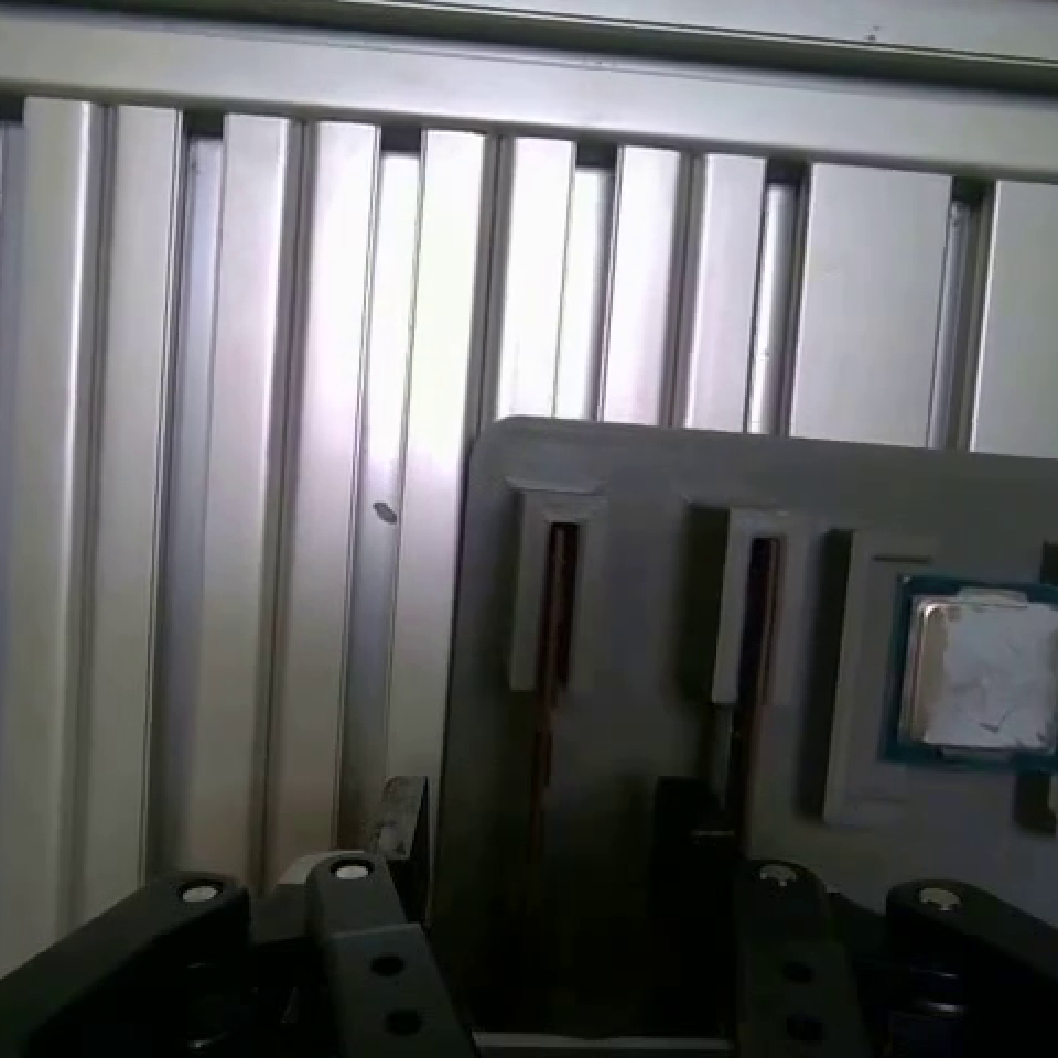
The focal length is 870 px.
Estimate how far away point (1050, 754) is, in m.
0.170
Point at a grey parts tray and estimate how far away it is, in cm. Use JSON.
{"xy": [668, 508], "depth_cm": 17.2}
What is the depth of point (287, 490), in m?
0.179
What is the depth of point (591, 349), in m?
0.179
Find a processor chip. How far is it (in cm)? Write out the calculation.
Location: (981, 649)
Edges: (975, 764), (990, 584)
Span in pixels = √((990 − 975)² + (764 − 584)²) = 181 px
Physical span ≈ 3.6 cm
Distance = focal length × physical span / span in pixels = 870 × 3.6 / 181 = 17.3 cm
